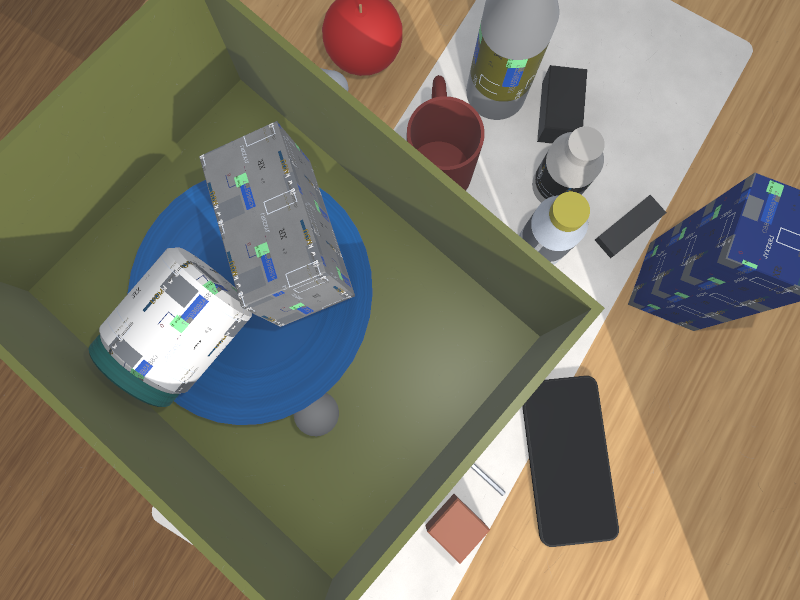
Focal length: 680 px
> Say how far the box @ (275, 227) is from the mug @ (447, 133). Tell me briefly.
~0.214 m
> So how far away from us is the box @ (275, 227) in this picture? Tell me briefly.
Depth: 0.515 m.
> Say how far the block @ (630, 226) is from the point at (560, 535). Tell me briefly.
Straight line: 0.291 m.
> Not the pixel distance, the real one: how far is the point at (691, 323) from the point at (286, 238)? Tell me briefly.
Straight line: 0.374 m.
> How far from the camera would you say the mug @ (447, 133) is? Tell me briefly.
I'd estimate 0.641 m.
